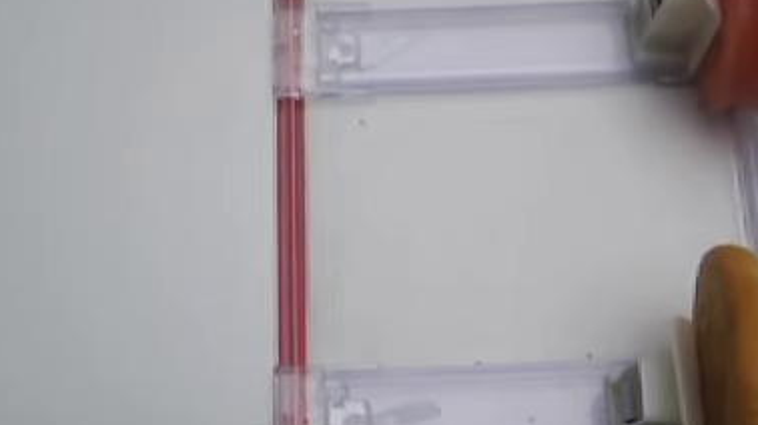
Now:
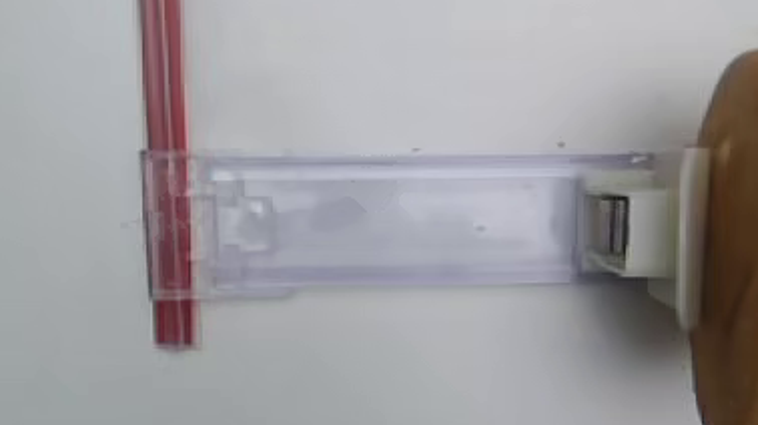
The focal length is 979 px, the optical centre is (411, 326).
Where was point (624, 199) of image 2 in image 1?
[635, 365]
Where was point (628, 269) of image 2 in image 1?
[645, 418]
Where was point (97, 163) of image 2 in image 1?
[240, 379]
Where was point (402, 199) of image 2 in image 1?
[469, 399]
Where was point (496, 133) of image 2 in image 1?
[539, 348]
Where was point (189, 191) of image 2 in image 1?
[307, 393]
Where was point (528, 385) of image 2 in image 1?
out of view
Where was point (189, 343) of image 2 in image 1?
out of view
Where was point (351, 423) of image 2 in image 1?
out of view
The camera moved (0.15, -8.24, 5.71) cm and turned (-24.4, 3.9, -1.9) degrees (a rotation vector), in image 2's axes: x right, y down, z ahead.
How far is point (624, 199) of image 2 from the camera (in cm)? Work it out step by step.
Match in image 1: (635, 365)
Lens distortion: small
Corrected for the turn = (635, 365) rotated by (24.4, -3.9, 1.9) degrees = (585, -62)
Shift in y = -62 − 199 = -261 px
Pixels from centre = -62 − 326 = -388 px
Depth = (focal length × move down − pixels from centre × move ahead) / shift = (979 × (-8.24) − (-388) × 5.71) / (-261) = (-8066.96 − (-2215.48)) / (-261) = -5851.48 / (-261) = 22.4 cm
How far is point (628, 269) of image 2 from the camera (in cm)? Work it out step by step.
Match in image 1: (645, 418)
Lens distortion: small
Corrected for the turn = (645, 418) rotated by (24.4, -3.9, 1.9) degrees = (589, -3)
Shift in y = -3 − 269 = -272 px
Pixels from centre = -3 − 326 = -329 px
Depth = (focal length × move down − pixels from centre × move ahead) / shift = (979 × (-8.24) − (-329) × 5.71) / (-272) = (-8066.96 − (-1878.59)) / (-272) = -6188.37 / (-272) = 22.8 cm
